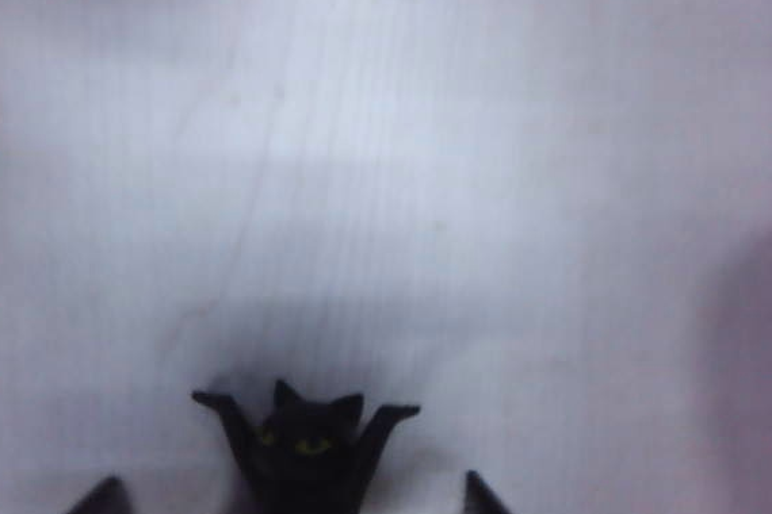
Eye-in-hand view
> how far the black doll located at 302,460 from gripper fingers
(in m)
That's about 0.010 metres.
